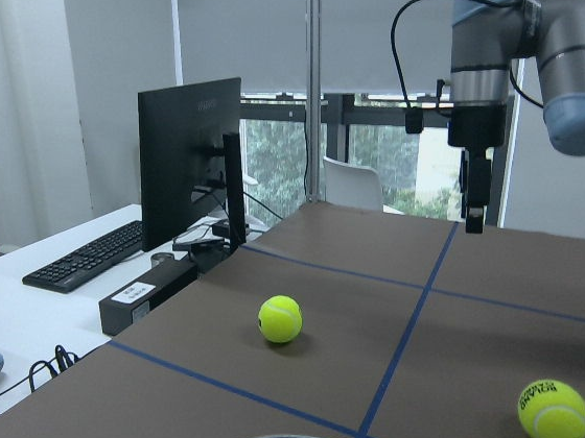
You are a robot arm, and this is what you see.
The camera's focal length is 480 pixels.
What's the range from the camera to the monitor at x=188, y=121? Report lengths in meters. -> 1.042 m
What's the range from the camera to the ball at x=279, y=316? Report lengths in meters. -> 0.699 m
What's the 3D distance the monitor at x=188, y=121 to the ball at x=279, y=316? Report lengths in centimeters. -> 51.9 cm
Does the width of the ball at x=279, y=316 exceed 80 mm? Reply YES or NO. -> NO
